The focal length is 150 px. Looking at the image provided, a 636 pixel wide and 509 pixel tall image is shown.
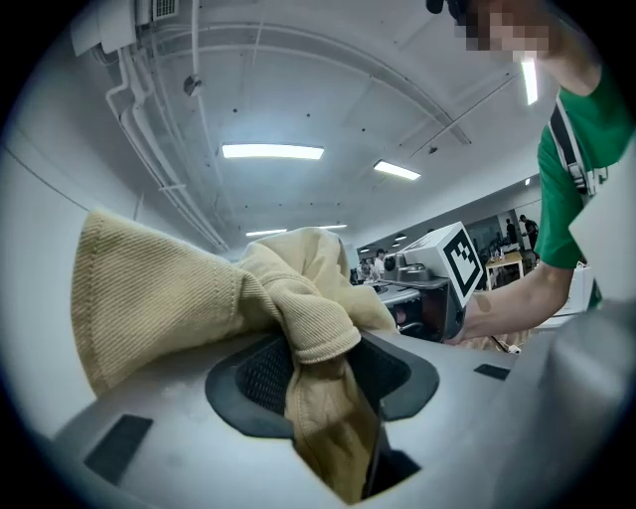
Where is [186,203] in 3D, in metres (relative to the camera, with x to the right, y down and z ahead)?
(-2.120, -0.804, 1.830)

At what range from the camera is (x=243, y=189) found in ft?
10.61

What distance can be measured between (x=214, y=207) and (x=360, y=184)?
4.01 meters

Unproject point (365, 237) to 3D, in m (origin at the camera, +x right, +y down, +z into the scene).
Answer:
(1.755, -0.688, 5.840)

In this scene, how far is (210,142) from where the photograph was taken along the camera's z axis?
1.22m

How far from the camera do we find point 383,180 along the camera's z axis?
3.92 metres

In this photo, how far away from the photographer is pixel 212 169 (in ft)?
7.65

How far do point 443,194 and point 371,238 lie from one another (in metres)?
2.98

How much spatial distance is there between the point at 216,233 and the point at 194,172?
1.48m

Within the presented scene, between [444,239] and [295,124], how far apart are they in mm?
2712

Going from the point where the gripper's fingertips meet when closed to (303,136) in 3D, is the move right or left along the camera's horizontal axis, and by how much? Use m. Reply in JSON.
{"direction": "left", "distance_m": 0.307}

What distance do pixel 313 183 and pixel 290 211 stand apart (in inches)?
63.91

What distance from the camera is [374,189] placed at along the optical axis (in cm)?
447.7

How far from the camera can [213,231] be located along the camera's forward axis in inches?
116.75

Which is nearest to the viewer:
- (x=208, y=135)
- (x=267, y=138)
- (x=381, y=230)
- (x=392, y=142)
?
(x=208, y=135)

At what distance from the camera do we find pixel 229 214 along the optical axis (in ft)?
13.48

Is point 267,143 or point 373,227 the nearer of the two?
point 267,143

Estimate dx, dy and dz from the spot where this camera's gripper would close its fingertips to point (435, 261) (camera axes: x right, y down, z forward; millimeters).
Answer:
(106, -46, 19)

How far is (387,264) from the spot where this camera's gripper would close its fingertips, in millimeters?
118

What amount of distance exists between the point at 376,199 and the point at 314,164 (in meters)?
2.72

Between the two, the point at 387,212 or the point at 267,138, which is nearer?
the point at 267,138

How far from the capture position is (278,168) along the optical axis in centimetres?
285.8

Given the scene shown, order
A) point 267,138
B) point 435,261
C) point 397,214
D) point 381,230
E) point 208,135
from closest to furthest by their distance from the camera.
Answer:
point 435,261 < point 208,135 < point 267,138 < point 397,214 < point 381,230

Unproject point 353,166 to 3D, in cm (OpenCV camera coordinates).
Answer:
(75.9, -208.4, 322.8)

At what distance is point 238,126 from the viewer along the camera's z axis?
1636mm

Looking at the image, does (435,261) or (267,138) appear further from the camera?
(267,138)
